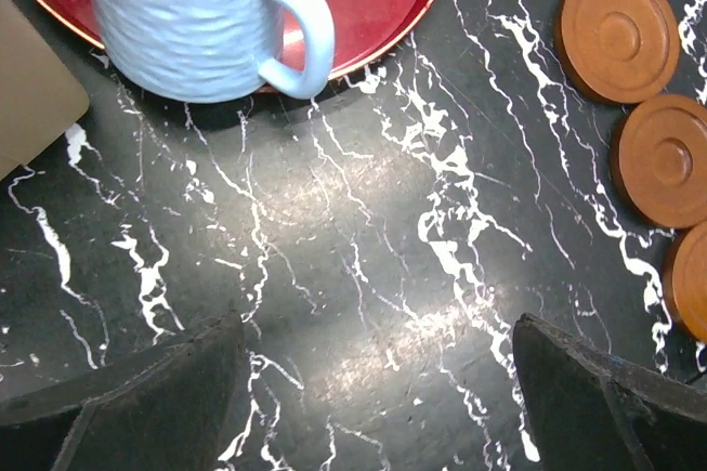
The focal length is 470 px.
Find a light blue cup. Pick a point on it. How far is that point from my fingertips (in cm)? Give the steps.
Where the fingertips would meet: at (377, 320), depth ≈ 14.9 cm
Light blue cup: at (193, 48), depth ≈ 23.0 cm
Forward = object depth − fingertip depth = 23.0 − 14.9 = 8.1 cm
Right of the fingertips ≈ -9.2 cm
Down from the fingertips ≈ -12.5 cm
Straight-line distance = √(forward² + right² + down²) = √(8.1² + (-9.2)² + (-12.5)²) = 17.5 cm
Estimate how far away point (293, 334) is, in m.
0.31
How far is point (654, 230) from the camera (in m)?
0.38
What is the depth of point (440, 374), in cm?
33.5
